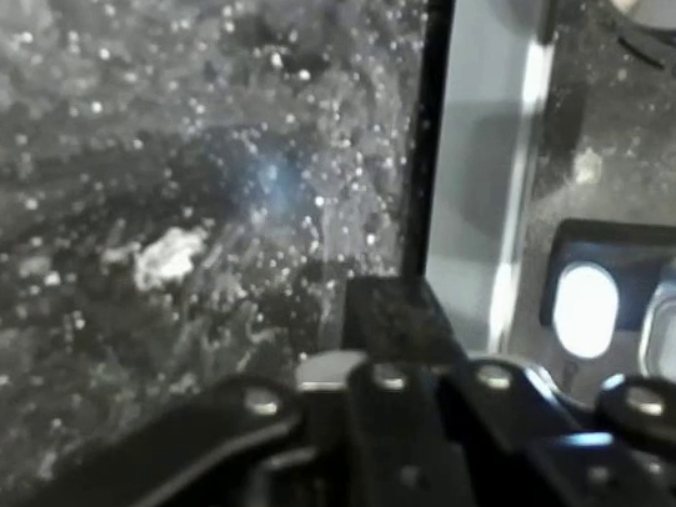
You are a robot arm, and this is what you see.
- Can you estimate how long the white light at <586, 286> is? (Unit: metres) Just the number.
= 0.017
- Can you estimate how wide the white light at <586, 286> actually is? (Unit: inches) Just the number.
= 0.4
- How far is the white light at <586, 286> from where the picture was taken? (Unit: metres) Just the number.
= 0.161
